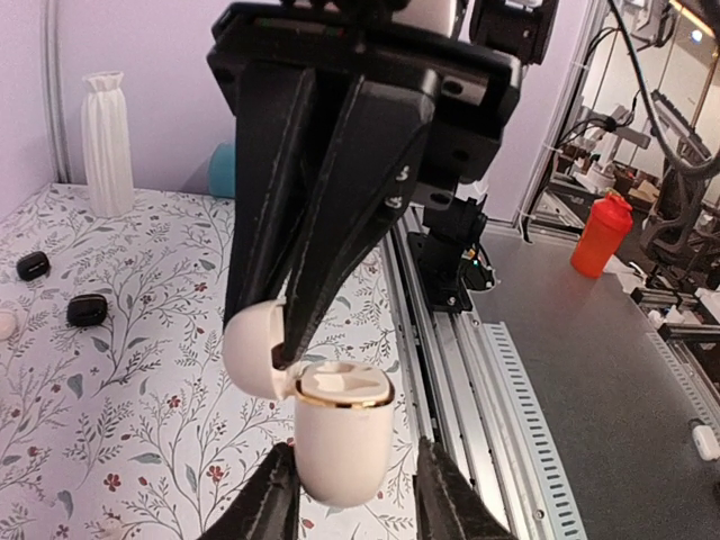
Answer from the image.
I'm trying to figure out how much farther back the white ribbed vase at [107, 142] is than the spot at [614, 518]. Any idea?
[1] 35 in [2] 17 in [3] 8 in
3
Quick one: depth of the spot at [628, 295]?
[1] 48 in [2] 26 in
2
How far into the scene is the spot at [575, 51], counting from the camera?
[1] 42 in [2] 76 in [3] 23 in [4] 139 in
3
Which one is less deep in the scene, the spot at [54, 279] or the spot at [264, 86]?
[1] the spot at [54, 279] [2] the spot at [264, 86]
2
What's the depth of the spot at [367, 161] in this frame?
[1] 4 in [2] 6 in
1
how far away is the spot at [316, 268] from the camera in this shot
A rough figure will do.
4 in
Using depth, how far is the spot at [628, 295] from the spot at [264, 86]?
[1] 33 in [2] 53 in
1
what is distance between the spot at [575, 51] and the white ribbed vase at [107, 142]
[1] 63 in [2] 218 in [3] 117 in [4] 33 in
4
